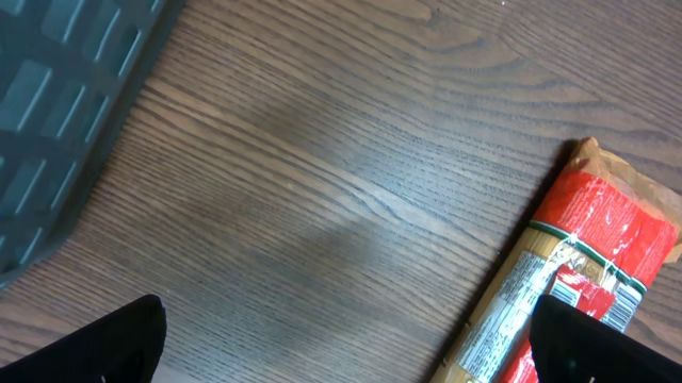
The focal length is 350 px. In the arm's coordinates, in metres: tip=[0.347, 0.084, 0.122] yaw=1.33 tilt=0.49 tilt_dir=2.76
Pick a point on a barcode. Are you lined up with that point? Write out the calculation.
Barcode: at (562, 288)
Where the gripper would land: (325, 249)
Error right in the picture ≈ 0.137 m
Error up in the picture ≈ -0.019 m
Picture right, in the arm's axes = (cos(yaw), sin(yaw)) = (cos(1.33), sin(1.33)) = (0.238, 0.971)
Picture up, in the arm's axes = (-sin(yaw), cos(yaw)) = (-0.971, 0.238)
Move = error right × picture right + error up × picture up = 0.137 × (0.238, 0.971) + (-0.019) × (-0.971, 0.238) = (0.051, 0.129) m
Goal = tip + move = (0.347, 0.084) + (0.051, 0.129) = (0.398, 0.213) m
Length of the move = √(0.051² + 0.129²) = 0.139 m
Lined up (within 0.02 m)? 0.139 ≥ 0.02, so no
